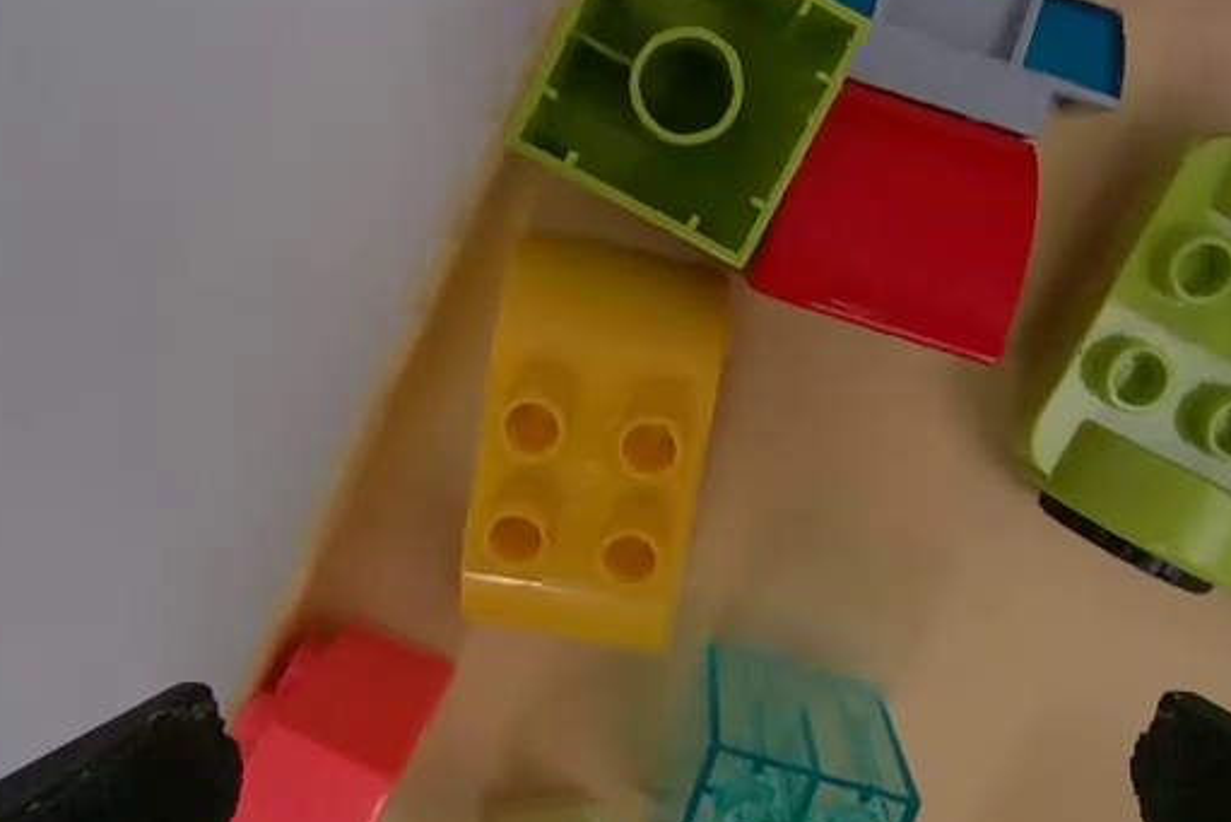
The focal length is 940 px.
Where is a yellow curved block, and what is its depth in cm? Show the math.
Location: (584, 415)
Edges: (555, 633), (627, 249)
Size in the image = √((627 - 555)² + (633 - 249)²) = 391 px
Actual size ≈ 5.9 cm
Depth = focal length · actual size / size in the image = 940 · 5.9 / 391 = 14.2 cm
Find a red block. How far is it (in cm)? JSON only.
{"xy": [336, 782], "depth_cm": 13.4}
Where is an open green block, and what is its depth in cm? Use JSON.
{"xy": [690, 80], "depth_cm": 11.7}
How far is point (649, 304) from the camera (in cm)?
13.4
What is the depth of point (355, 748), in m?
0.136
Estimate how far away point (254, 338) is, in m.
0.152
